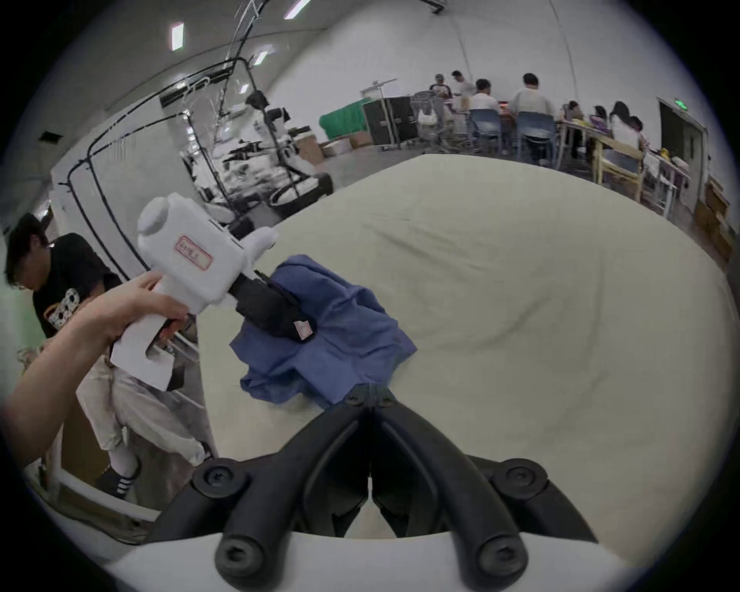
From the lens, the surface at (506, 415) is about 20 cm away.
As the crow flies, the surface at (274, 135) to the surface at (247, 407) is 231 cm.
The estimated depth of the surface at (358, 335) from the camera is 26 cm.
The depth of the surface at (483, 368) is 25 cm.
